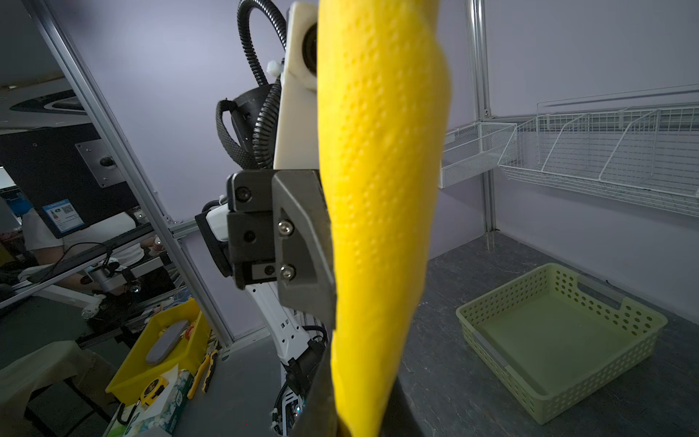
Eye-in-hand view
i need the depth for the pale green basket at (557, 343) Around 521 mm.
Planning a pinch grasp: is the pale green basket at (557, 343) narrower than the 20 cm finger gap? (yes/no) No.
